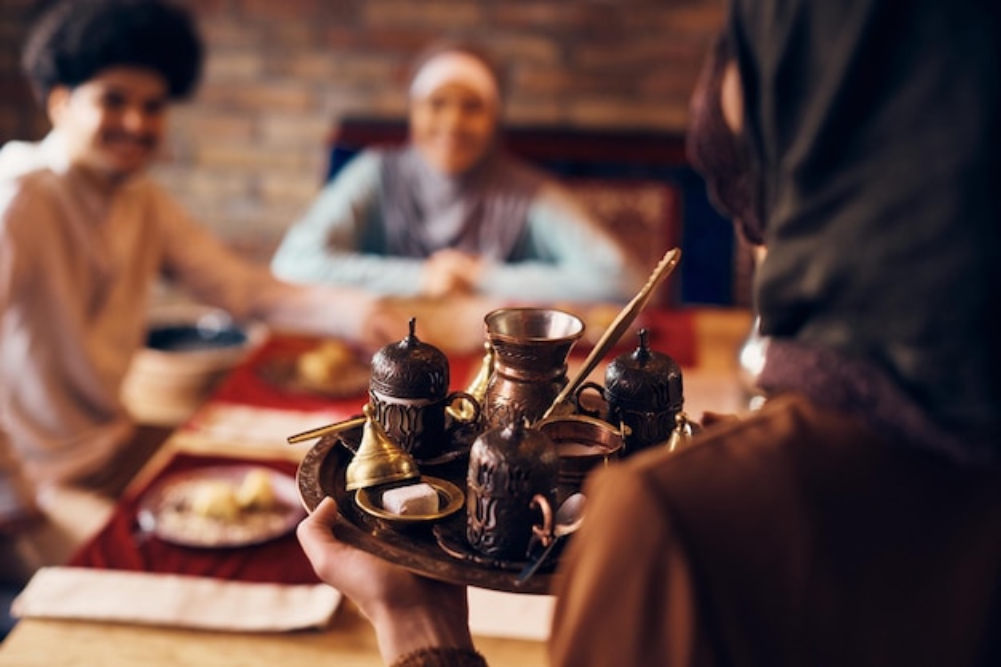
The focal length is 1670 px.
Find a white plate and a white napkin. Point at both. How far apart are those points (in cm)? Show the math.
White plate: at (215, 530), depth ~ 176.2 cm
White napkin: at (175, 602), depth ~ 163.6 cm
Gap across the image ~ 5.9 cm
Depth gap = 176.2 - 163.6 = 12.6 cm
Total distance = sqrt(gap across the image**2 + depth gap**2) = sqrt(5.9**2 + 12.6**2) = 13.9 cm
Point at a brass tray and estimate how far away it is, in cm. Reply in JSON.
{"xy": [411, 538], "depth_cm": 129.6}
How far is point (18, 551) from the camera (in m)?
2.101
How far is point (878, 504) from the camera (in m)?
1.032
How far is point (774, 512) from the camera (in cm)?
101.7
